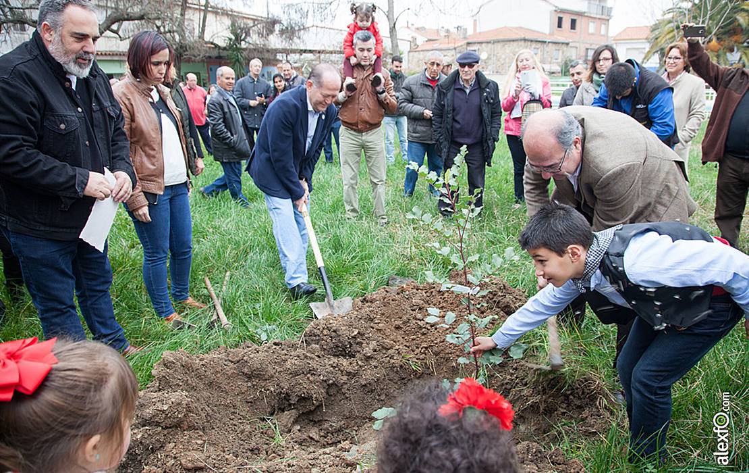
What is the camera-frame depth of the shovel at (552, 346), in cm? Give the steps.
Edges: (556, 317), (528, 367)
Actual size parallel to the image plane ≈ 30.7 cm
Apparent size = √((556 - 528)² + (367 - 317)²) = 57 px
Focal length ≈ 510 px
Depth = focal length × actual size / apparent size = 510 × 30.7 / 57 = 274.7 cm
